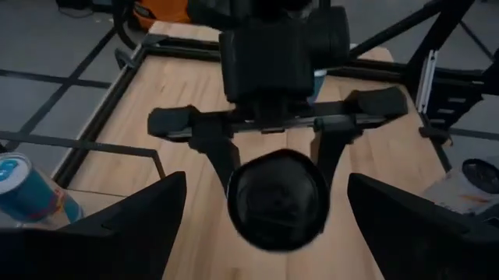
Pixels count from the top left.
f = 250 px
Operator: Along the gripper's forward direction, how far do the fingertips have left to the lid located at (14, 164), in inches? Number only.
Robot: 5.4
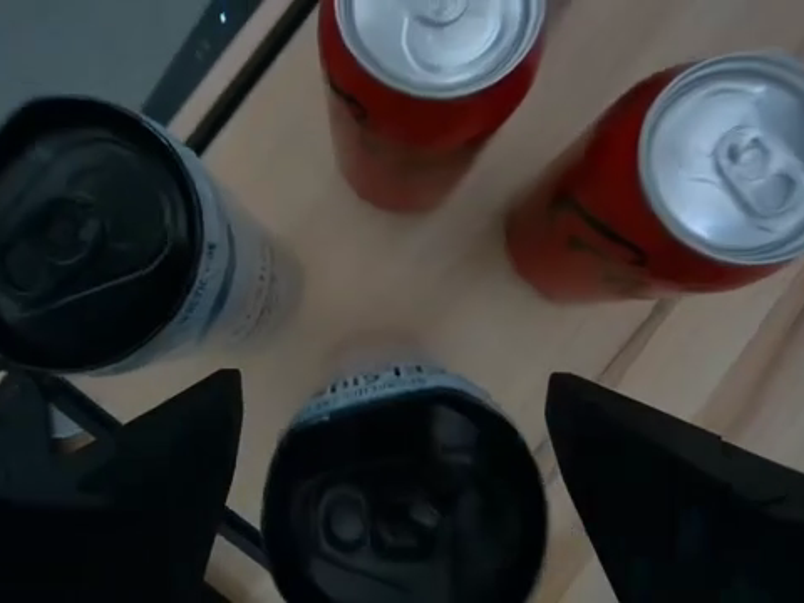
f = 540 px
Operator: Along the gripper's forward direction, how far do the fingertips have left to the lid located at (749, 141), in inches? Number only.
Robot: 1.8
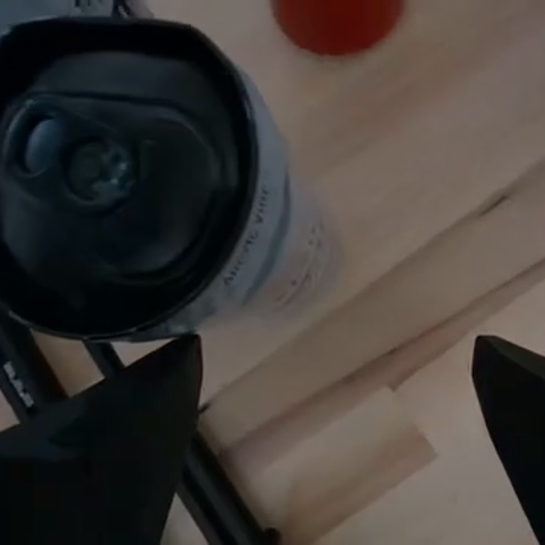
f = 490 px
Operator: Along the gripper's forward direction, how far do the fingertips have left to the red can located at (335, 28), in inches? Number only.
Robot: 5.2
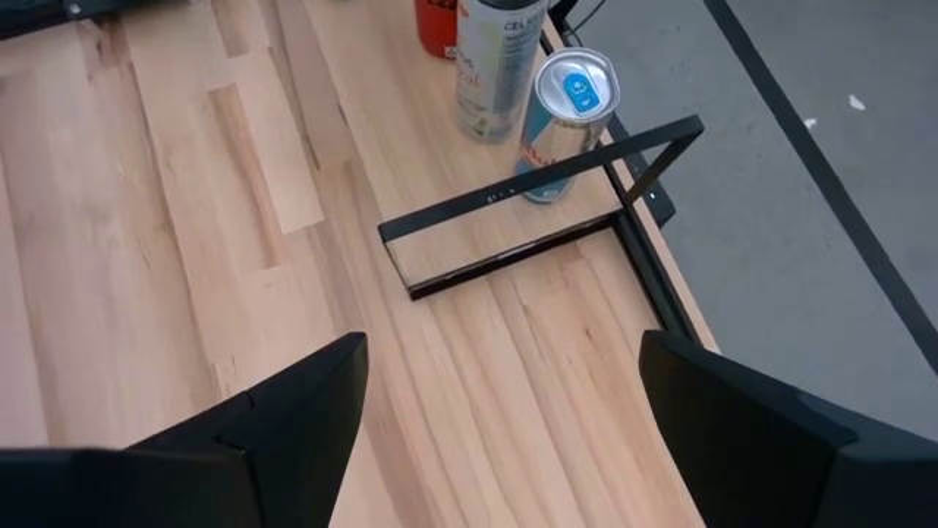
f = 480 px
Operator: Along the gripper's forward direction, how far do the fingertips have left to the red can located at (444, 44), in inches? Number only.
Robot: 14.4
